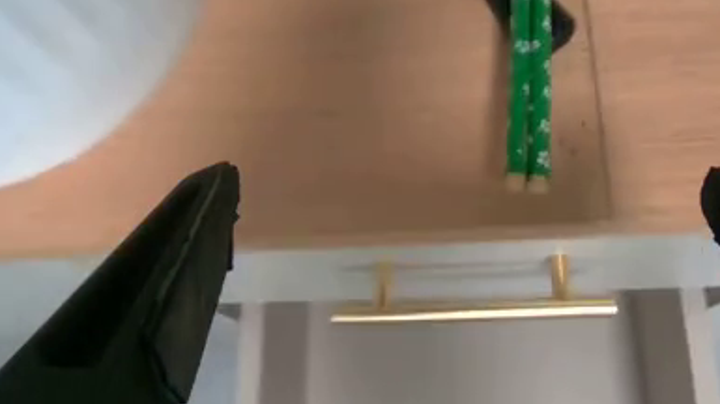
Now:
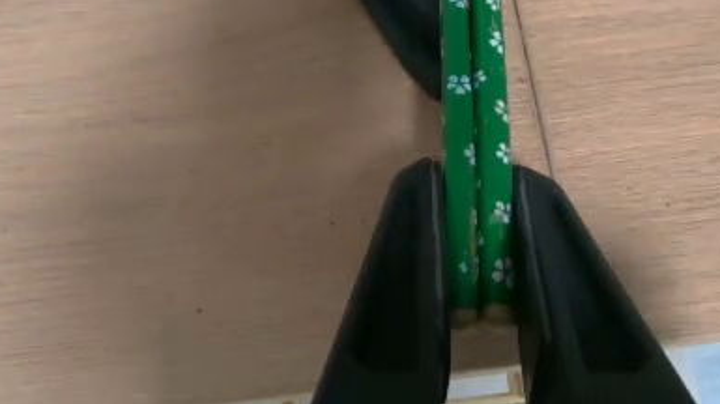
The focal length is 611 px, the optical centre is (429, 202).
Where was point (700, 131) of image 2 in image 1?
[701, 91]
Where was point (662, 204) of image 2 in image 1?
[670, 135]
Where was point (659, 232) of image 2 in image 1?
[665, 152]
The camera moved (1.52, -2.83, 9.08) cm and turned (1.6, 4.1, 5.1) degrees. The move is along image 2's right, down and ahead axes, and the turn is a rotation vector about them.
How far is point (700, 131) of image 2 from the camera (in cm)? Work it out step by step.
Match in image 1: (701, 91)
Lens distortion: small
Without the rotation = (701, 91) rotated by (-1.6, -4.1, -5.1) degrees = (639, 90)
Shift in x = 639 - 700 = -61 px
Pixels from centre = 639 - 429 = 210 px
Depth = (focal length * move right - pixels from centre * move ahead) / shift = (611 * 1.52 - 210 * 9.08) / (-61) = (928.72 - 1906.8) / (-61) = -978.08 / (-61) = 16.0 cm
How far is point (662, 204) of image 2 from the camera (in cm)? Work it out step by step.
Match in image 1: (670, 135)
Lens distortion: small
Without the rotation = (670, 135) rotated by (-1.6, -4.1, -5.1) degrees = (614, 135)
Shift in y = 135 - 204 = -69 px
Pixels from centre = 135 - 202 = -67 px
Depth = (focal length * move down - pixels from centre * move ahead) / shift = (611 * (-2.83) - (-67) * 9.08) / (-69) = (-1729.13 - (-608.36)) / (-69) = -1120.77 / (-69) = 16.2 cm
